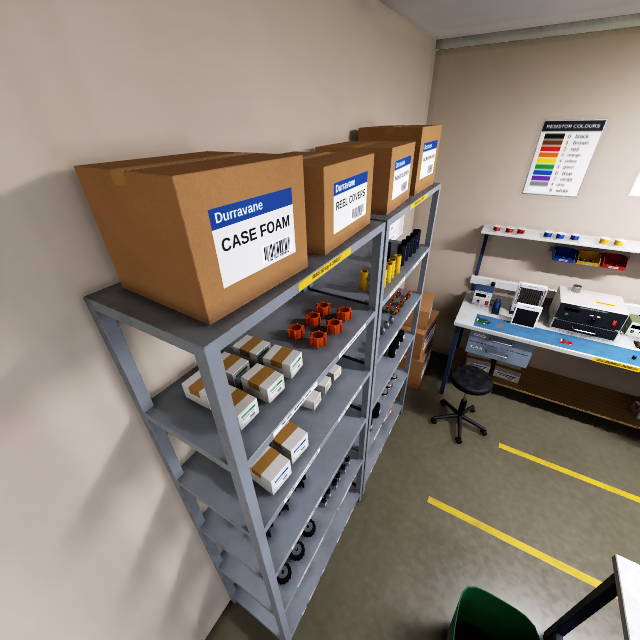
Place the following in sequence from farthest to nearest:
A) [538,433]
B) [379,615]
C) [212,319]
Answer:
[538,433]
[379,615]
[212,319]

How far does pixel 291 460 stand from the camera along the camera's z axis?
117.4 centimetres

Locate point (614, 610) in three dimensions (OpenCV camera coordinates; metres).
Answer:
(1.663, 1.640, 1.774)

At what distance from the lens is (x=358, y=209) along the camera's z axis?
1082mm

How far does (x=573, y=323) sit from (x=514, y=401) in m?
0.986

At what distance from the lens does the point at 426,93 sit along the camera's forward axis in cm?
251.5

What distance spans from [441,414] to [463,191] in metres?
2.051

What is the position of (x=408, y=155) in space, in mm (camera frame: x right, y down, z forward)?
(391, -726, 1386)

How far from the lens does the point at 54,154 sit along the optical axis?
647mm

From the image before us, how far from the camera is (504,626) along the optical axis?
1.567 meters

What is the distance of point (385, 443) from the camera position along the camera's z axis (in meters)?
2.714

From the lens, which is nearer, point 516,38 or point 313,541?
point 313,541

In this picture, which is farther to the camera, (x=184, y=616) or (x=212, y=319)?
(x=184, y=616)

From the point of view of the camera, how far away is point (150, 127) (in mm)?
794

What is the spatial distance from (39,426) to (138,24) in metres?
0.964

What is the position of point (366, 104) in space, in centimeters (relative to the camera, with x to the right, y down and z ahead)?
(25.4, -117.9, 171.9)

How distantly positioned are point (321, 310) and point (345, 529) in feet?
5.505

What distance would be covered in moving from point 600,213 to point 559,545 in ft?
7.840

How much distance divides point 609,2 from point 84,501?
3229mm

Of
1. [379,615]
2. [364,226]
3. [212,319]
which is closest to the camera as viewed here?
[212,319]

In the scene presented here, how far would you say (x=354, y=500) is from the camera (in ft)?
7.217

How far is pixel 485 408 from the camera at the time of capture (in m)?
3.011

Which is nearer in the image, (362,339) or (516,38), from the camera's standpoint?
(362,339)
